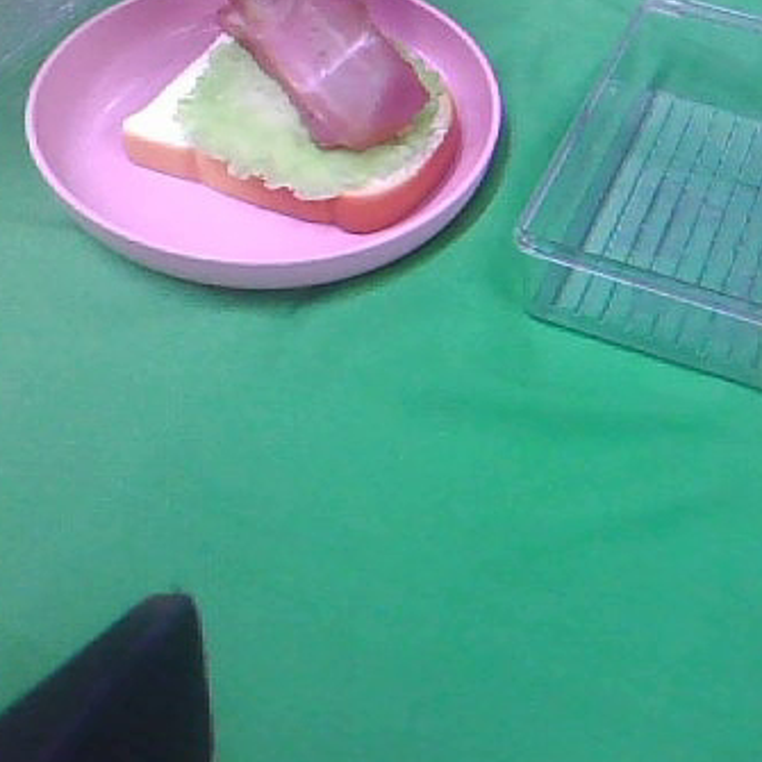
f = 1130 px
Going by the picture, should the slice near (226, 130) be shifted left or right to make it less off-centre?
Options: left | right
right
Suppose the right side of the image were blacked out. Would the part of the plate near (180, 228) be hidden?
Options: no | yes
no
